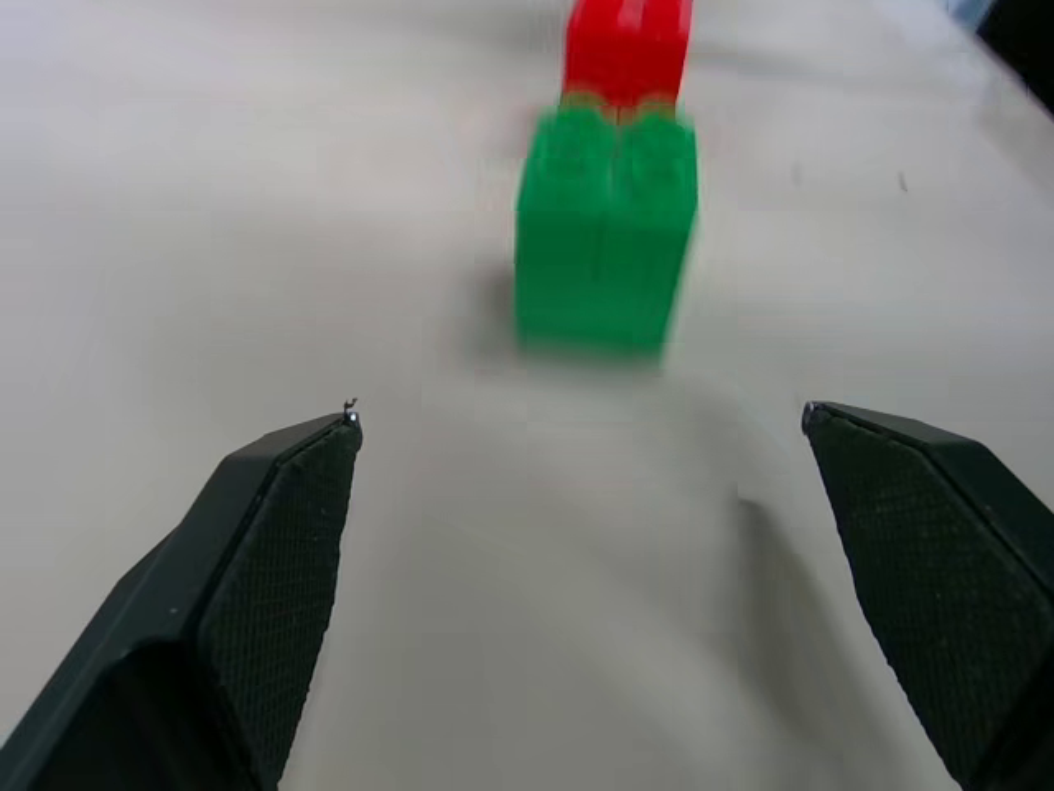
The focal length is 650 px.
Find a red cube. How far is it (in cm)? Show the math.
Location: (628, 45)
Edges: (567, 55), (685, 55)
Apparent span = 685 - 567 = 118 px
Real span ~ 3.1 cm
Depth = focal length * real span / apparent span = 650 * 3.1 / 118 = 17.1 cm
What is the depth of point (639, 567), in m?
0.110
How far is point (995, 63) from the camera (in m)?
0.249
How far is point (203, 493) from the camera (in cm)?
6.9
